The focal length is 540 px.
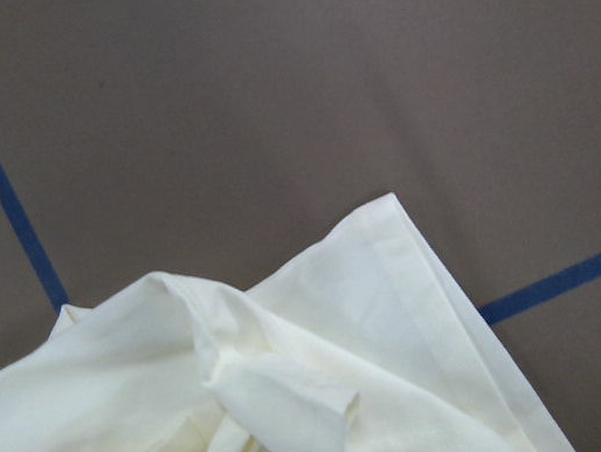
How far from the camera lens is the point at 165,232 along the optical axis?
0.27m

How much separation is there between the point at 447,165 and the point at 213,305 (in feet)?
0.41

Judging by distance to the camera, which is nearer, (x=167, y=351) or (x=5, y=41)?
(x=167, y=351)

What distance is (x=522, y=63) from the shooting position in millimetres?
246

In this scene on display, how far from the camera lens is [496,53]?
247mm

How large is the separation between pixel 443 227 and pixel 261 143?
94 millimetres

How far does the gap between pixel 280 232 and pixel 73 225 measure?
0.352ft

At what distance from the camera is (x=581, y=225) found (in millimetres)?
245

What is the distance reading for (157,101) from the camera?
266 mm

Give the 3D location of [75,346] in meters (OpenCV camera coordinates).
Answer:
(-0.104, 0.055, 0.247)

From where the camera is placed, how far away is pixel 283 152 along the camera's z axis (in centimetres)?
26.0

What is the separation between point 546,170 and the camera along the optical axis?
0.25 m

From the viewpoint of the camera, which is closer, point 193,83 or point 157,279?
point 157,279

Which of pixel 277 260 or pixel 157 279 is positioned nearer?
pixel 157 279

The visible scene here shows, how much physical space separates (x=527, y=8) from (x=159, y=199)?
193 mm

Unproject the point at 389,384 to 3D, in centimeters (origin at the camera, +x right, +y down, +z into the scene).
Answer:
(4.0, 7.1, 24.3)

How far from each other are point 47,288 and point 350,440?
0.552 feet

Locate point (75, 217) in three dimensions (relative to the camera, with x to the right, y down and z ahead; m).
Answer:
(-0.115, -0.004, 0.272)

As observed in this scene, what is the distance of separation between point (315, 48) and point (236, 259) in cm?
10.8

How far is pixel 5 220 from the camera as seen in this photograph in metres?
0.28

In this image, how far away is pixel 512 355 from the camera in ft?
0.82
